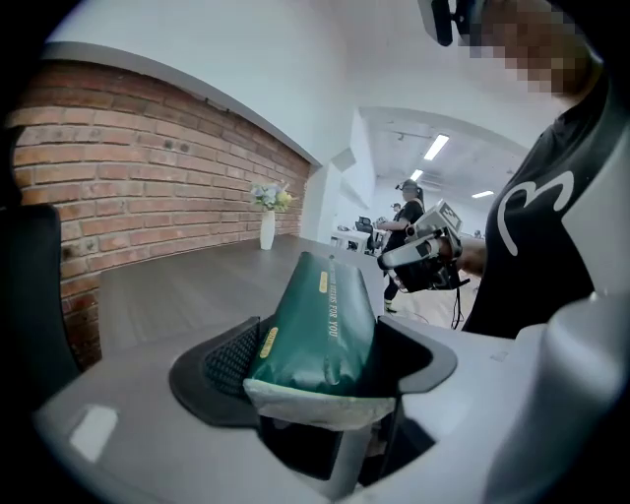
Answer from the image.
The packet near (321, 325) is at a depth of 10.0 centimetres.
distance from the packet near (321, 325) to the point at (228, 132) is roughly 85.0 centimetres
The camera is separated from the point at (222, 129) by 49.6 centimetres.
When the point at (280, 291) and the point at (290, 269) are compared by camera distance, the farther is the point at (290, 269).
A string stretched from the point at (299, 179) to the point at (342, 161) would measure 47.3 centimetres.
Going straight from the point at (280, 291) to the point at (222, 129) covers 74.8 centimetres.
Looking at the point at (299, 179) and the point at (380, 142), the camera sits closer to the point at (299, 179).
